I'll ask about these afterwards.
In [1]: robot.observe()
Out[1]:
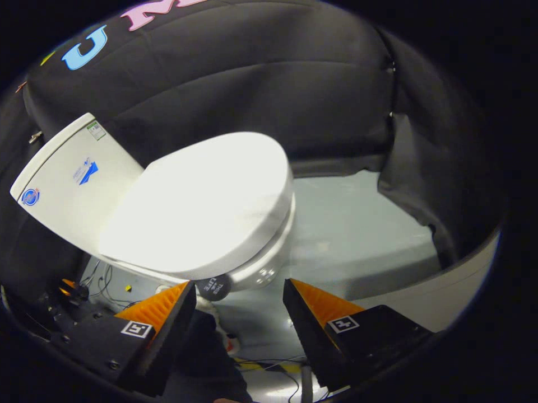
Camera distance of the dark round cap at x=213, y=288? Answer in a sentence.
It's about 17.6 cm away.

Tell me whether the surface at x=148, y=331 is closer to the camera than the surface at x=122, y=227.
yes

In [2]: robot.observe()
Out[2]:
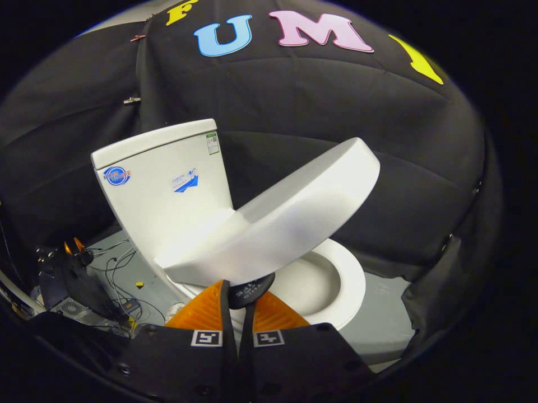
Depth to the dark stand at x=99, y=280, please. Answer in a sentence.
The camera is 60.0 cm from the dark stand at x=99, y=280.

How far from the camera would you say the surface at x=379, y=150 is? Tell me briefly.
Roughly 49.6 cm.

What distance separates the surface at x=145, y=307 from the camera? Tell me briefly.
52.3 cm from the camera.

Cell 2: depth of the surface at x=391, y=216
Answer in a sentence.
I'd estimate 56.9 cm.

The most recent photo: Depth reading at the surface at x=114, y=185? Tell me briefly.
Approximately 25.3 cm.

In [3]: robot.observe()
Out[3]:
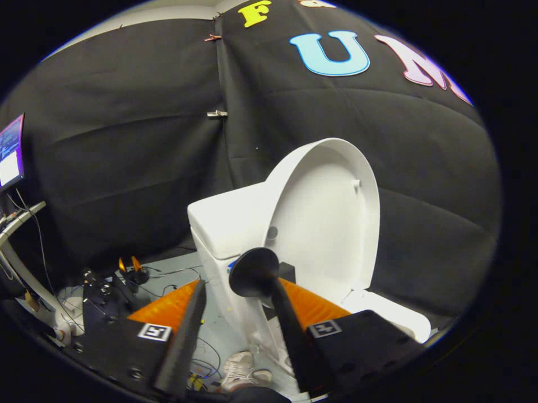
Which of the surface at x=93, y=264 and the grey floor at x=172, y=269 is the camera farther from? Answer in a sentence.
I think the grey floor at x=172, y=269.

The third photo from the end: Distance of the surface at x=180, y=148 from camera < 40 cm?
no

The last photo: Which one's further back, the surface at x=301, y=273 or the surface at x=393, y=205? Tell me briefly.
Probably the surface at x=393, y=205.

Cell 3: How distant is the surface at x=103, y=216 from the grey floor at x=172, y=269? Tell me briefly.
Roughly 62.6 cm.

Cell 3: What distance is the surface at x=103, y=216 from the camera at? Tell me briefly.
Roughly 61.7 cm from the viewpoint.

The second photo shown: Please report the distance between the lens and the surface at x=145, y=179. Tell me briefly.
Looks like 30.9 cm.

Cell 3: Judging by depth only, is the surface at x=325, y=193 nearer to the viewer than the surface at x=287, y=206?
no

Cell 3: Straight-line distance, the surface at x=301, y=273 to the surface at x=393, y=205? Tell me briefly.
Around 47.9 cm, point to point.

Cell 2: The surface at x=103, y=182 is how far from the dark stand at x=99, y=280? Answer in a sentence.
I'd say 91.7 cm.

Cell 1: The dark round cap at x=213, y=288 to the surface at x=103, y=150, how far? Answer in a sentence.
It comes to 49.4 cm.

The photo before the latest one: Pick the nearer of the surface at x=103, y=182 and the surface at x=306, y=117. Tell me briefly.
The surface at x=103, y=182.

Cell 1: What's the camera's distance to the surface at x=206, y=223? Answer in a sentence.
That's 19.6 cm.

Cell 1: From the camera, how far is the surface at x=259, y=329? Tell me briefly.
About 36.5 cm.

